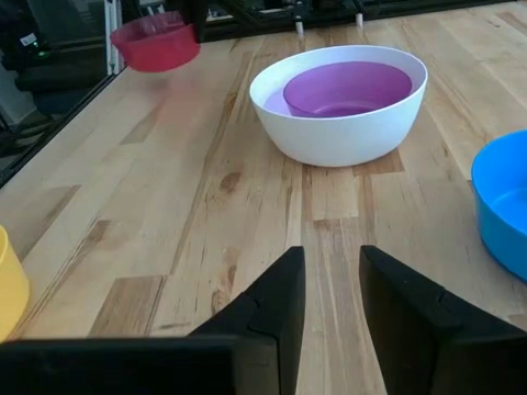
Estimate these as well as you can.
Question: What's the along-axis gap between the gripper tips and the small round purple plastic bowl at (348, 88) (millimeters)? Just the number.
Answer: 316

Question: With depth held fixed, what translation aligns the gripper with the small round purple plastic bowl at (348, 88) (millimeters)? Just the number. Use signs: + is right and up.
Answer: [44, 32]

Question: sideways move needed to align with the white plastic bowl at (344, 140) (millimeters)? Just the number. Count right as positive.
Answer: 27

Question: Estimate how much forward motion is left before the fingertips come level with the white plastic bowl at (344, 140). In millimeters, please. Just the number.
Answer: 197

